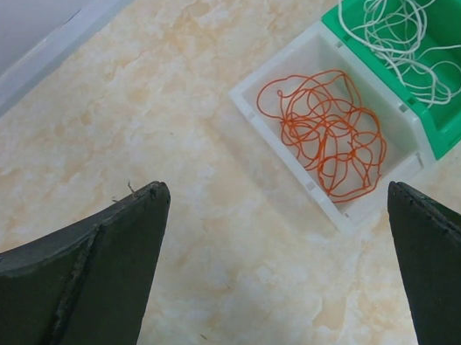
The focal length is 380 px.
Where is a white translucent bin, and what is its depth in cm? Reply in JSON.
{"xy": [315, 53], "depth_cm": 40.1}
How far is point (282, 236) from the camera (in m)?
0.41
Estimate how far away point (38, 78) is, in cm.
50.2
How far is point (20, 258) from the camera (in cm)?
7.6
